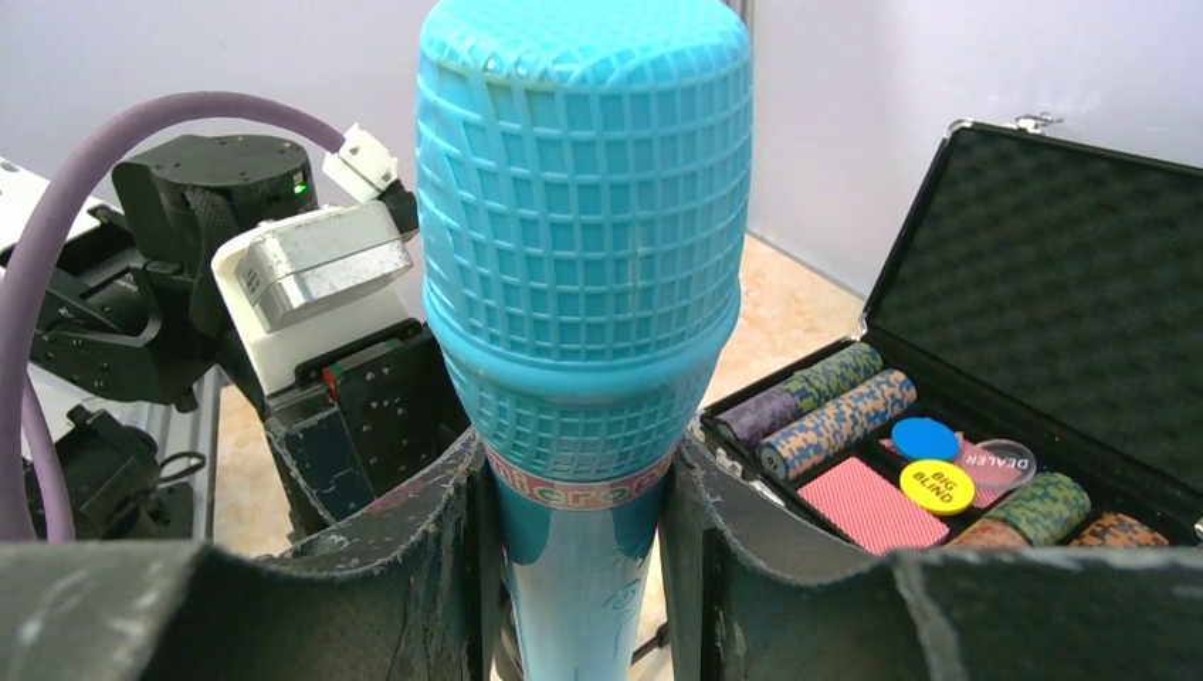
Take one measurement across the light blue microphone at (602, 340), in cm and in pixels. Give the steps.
Actual size ≈ 3.9 cm
Edge pixels: (439, 340), (725, 340)
Size in pixels = 725 − 439 = 286 px
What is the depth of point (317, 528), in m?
0.217
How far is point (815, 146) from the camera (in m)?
0.756
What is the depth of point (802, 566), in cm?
6.6
